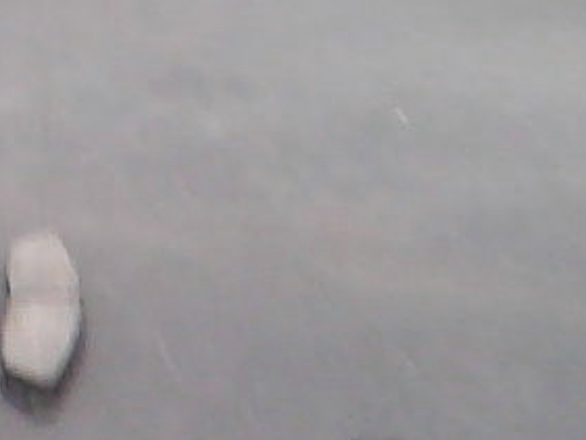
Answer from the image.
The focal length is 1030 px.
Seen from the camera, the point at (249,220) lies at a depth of 54.9 cm.
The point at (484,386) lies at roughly 47.6 cm from the camera.
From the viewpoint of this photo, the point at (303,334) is 48.4 cm away.
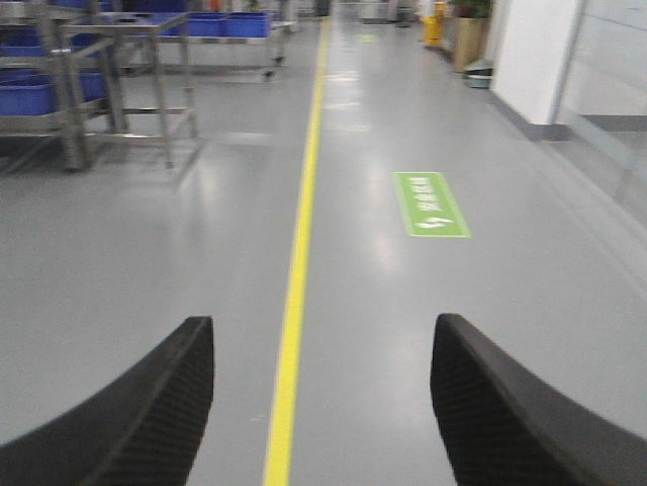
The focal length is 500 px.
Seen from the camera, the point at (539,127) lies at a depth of 344.1 cm.
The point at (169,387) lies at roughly 8.8 cm from the camera.
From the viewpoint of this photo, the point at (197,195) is 264.6 cm away.
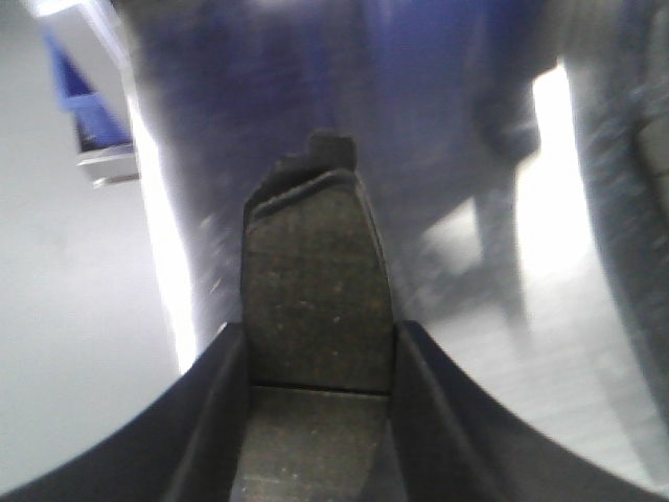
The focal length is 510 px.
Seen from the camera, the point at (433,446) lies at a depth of 8.8 cm.
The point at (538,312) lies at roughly 41.5 cm from the camera.
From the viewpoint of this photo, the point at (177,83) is 47.4 cm away.
